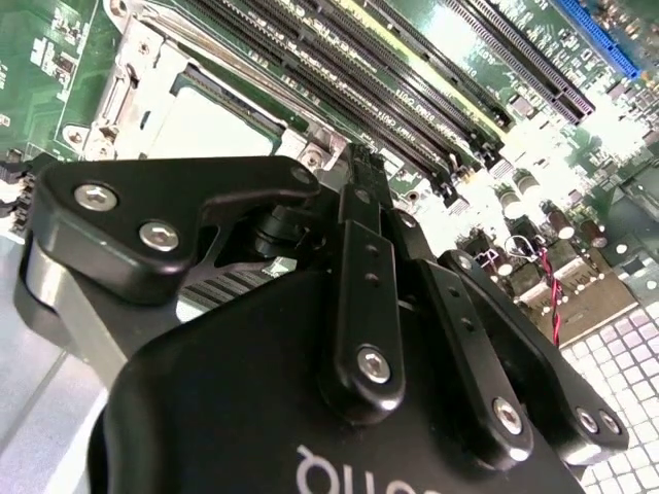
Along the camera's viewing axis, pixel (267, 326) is 7 centimetres out.
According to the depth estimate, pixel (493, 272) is 19 centimetres from the camera.
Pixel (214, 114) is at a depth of 15 centimetres.
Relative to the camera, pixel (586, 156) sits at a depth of 16 centimetres.
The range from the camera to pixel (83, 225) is 7 centimetres.
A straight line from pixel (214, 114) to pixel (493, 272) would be 14 centimetres long.
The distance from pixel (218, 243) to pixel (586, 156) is 15 centimetres.
